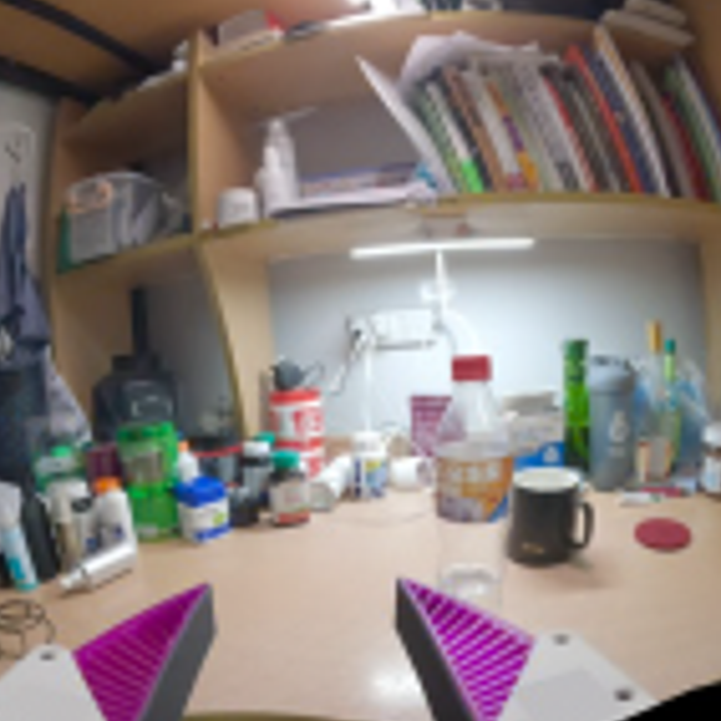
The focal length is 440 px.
Prompt: Which is closer: the point at (627, 439), the tabletop at (317, 611)? Tell me briefly.
Response: The tabletop at (317, 611).

Prompt: Which of the point at (266, 68) or the point at (327, 449) is the shorter distance from the camera? Tell me briefly.
Response: The point at (266, 68) is closer to the camera.

Prompt: How much distance separates the camera from the point at (540, 693)? Tell me briefly.
Response: I'd estimate 7cm.

Prompt: Compare the point at (297, 687) with the point at (256, 291): which one is closer to the camera? Tell me briefly.
Response: Pretty sure it's the point at (297, 687).

Prompt: In this picture, how far from the camera is the point at (393, 581)? Tell me briefly.
Response: The camera is 46cm from the point at (393, 581).

